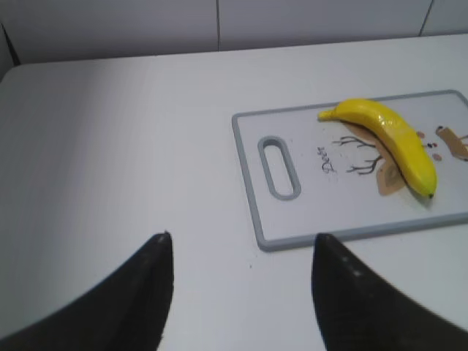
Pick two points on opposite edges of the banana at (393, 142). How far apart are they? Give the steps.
Actual size ≈ 16.3 cm
Edge pixels: (340, 103), (436, 174)
Size in pixels = √((436 - 340)² + (174 - 103)²) = 119 px
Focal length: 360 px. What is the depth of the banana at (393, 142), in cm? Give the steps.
Depth = focal length · actual size / size in pixels = 360 · 16.3 / 119 = 49.3 cm
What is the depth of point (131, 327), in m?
0.077
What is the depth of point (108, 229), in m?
0.420
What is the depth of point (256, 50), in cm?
68.5
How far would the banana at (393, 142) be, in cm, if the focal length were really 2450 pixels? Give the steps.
Depth = focal length · actual size / size in pixels = 2450 · 16.3 / 119 = 335.6 cm
